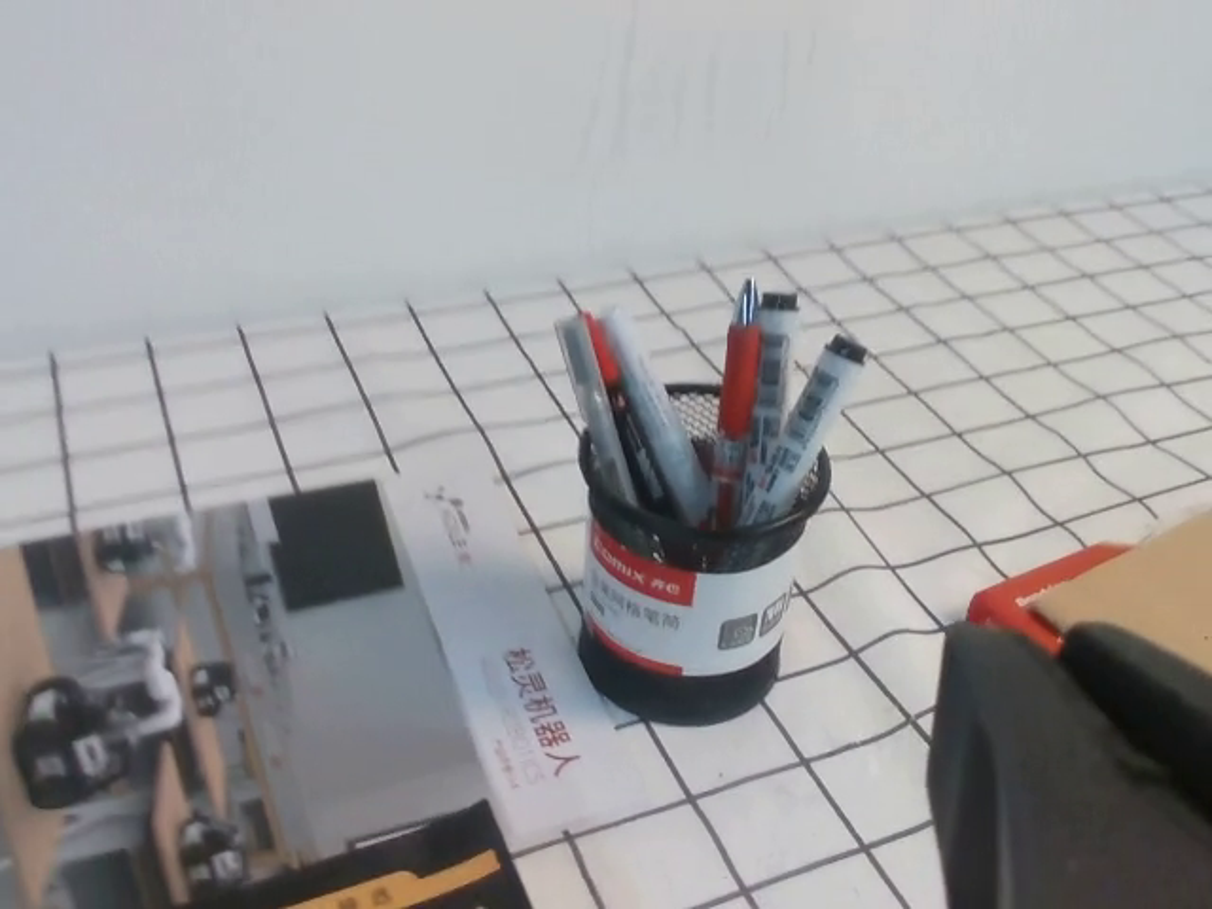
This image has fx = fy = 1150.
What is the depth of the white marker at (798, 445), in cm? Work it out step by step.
True size ≈ 6.9 cm
Edges: (761, 521), (851, 340)
Size in the image = √((851 − 761)² + (521 − 340)²) = 202 px
Depth = focal length × true size / size in the image = 1150 × 6.9 / 202 = 39.3 cm
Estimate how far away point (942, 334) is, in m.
0.70
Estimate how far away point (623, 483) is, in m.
0.39
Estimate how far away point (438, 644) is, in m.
0.47
